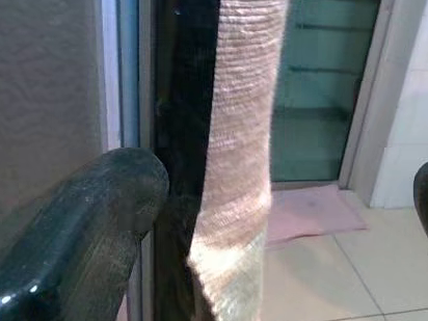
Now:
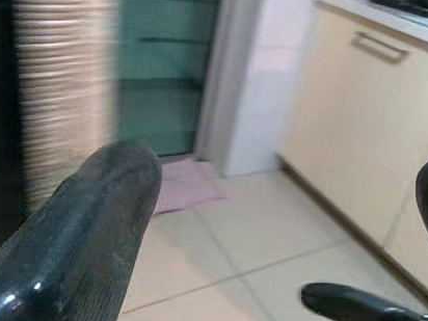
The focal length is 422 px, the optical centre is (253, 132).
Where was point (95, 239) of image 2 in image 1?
on the gripper
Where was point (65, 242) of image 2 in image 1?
on the gripper
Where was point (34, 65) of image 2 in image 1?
moved
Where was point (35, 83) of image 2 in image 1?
moved
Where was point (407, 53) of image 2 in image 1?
out of view
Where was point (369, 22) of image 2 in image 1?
out of view
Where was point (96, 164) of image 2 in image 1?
on the gripper
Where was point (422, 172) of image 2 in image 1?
on the gripper
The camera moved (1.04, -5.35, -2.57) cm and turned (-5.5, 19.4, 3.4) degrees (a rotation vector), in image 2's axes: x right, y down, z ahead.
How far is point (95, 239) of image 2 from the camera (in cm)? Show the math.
Same point in image 1: it moves with the camera, so can't triangulate
Depth ≈ 6.5 cm
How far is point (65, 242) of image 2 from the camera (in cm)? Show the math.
Same point in image 1: it moves with the camera, so can't triangulate
Depth ≈ 6.0 cm
